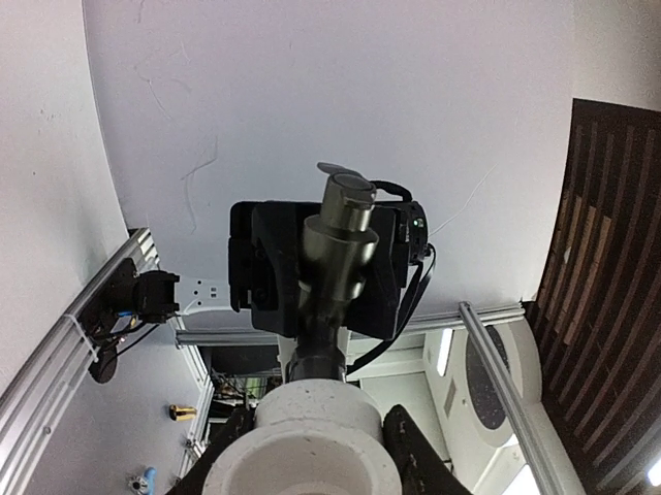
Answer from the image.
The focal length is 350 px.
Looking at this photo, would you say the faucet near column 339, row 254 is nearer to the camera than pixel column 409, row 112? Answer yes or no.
yes
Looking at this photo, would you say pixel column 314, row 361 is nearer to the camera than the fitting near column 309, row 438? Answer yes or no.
no
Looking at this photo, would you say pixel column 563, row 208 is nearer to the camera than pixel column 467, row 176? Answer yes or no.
no
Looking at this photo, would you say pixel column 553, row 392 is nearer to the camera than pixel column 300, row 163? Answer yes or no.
no
